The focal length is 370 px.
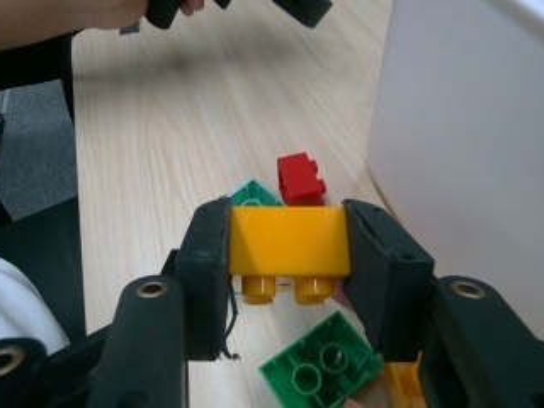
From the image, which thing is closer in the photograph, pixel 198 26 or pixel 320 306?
pixel 320 306

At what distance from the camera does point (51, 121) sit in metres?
1.240

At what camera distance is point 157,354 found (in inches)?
2.08

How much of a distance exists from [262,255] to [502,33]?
0.094 m

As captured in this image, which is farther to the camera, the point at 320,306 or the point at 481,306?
the point at 320,306

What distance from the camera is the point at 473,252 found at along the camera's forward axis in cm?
16.0

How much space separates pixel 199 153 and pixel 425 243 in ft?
0.552

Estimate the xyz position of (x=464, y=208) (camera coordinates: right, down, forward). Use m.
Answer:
(0.080, 0.002, 0.156)

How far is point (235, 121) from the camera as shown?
0.297 m

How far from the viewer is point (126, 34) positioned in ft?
1.254

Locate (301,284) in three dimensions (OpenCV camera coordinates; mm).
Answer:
(8, 21, 96)

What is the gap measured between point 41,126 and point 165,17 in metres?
1.171

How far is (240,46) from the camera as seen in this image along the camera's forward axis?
35.8cm

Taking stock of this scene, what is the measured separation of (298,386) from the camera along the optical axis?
167 millimetres

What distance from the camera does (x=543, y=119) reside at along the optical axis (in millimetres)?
106

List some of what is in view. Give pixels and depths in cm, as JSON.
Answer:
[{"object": "green brick", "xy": [318, 366], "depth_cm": 17.2}, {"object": "glossy yellow brick", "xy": [288, 240], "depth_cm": 9.7}, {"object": "small red brick", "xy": [300, 179], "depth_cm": 22.1}, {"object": "white bin", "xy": [490, 170], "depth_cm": 13.4}, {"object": "pale wood-grain table", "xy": [175, 128], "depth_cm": 29.6}]

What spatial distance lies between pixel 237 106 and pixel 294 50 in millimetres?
91

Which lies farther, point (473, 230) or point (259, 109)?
point (259, 109)
